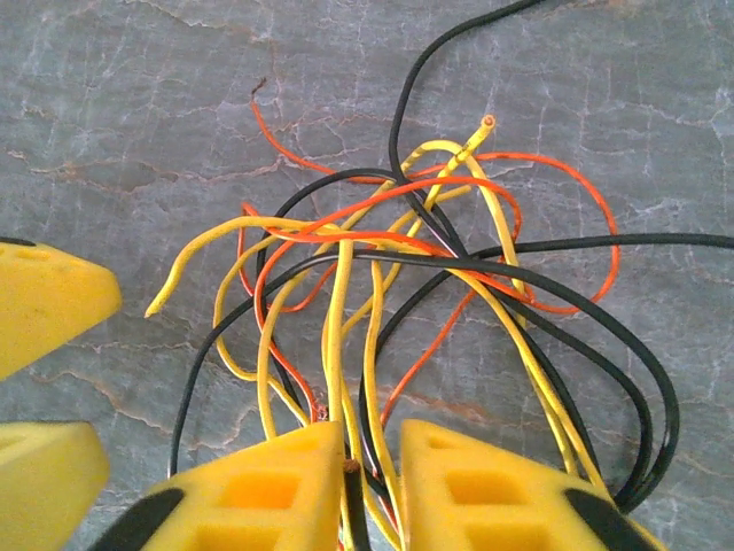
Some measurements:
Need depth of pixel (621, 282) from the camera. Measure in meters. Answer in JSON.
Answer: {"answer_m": 0.151}
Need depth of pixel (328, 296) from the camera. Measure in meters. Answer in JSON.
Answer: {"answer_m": 0.179}
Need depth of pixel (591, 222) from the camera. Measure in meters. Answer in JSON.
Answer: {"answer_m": 0.157}
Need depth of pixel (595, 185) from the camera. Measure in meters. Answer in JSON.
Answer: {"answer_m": 0.159}
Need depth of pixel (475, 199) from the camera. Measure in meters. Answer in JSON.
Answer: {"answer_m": 0.170}
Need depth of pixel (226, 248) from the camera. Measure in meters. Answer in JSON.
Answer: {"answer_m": 0.197}
